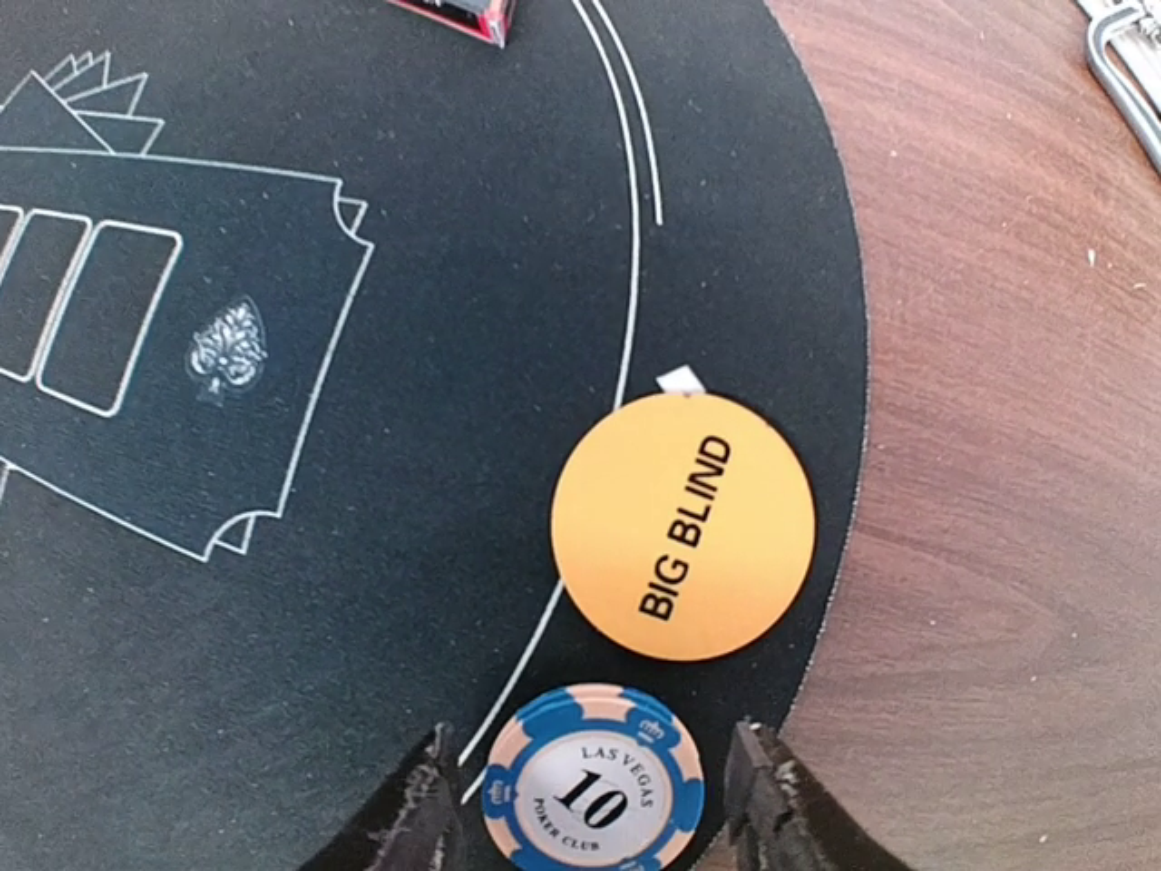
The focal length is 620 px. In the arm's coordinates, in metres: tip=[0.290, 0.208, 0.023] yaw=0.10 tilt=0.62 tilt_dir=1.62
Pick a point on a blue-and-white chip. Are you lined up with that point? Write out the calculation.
Blue-and-white chip: pixel (594, 784)
Spot straight below the gripper: (598, 751)
Gap right in the image ≈ -0.001 m
Gap up in the image ≈ -0.006 m
Image right, in the arm's axes = (cos(yaw), sin(yaw)) = (cos(0.10), sin(0.10)) = (0.995, 0.100)
Image up, in the arm's axes = (-sin(yaw), cos(yaw)) = (-0.100, 0.995)
Move = gap right × image right + gap up × image up = -0.001 × (0.995, 0.100) + (-0.006) × (-0.100, 0.995) = (0.000, -0.006) m
Target = tip + move = (0.290, 0.208) + (0.000, -0.006) = (0.290, 0.202) m
Length of the move = √(0.000² + (-0.006)²) = 0.006 m
Lined up (within 0.02 m)? 0.006 < 0.02, so yes
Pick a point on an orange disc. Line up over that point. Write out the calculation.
Orange disc: pixel (682, 503)
Spot straight below the gripper: (598, 751)
Gap right in the image ≈ 0.017 m
Gap up in the image ≈ 0.045 m
Image right, in the arm's axes = (cos(yaw), sin(yaw)) = (cos(0.10), sin(0.10)) = (0.995, 0.100)
Image up, in the arm's axes = (-sin(yaw), cos(yaw)) = (-0.100, 0.995)
Move = gap right × image right + gap up × image up = 0.017 × (0.995, 0.100) + 0.045 × (-0.100, 0.995) = (0.012, 0.046) m
Target = tip + move = (0.290, 0.208) + (0.012, 0.046) = (0.302, 0.254) m
Length of the move = √(0.012² + 0.046²) = 0.048 m
Lined up to begin with (within 0.02 m)? 0.048 ≥ 0.02, so no
